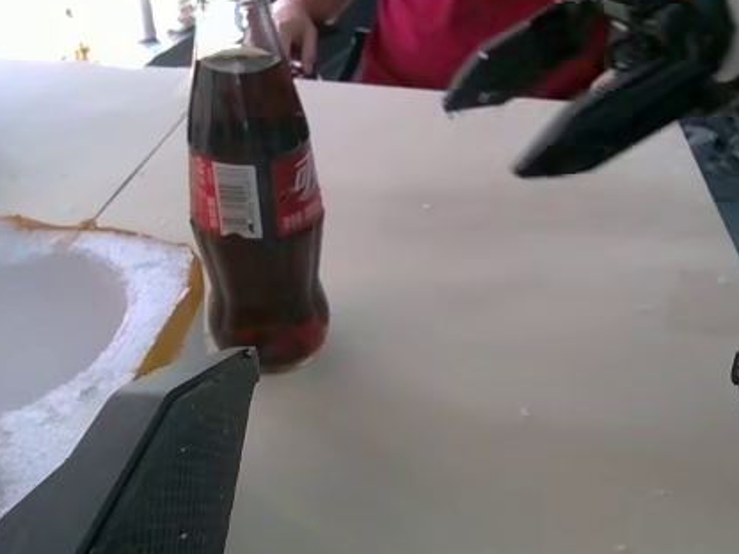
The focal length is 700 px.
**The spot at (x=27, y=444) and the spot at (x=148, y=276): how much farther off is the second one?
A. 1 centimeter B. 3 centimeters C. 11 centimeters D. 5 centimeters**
D. 5 centimeters

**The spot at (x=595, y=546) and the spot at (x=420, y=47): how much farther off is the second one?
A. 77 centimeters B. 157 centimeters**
A. 77 centimeters

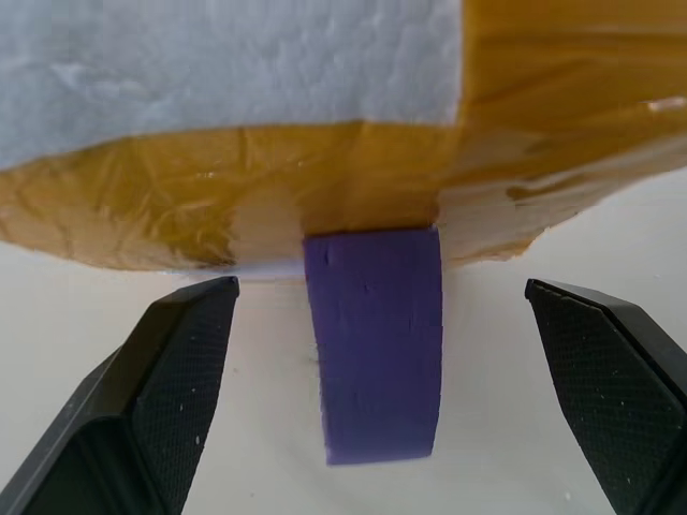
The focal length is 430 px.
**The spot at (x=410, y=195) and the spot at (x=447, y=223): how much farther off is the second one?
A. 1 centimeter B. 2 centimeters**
B. 2 centimeters

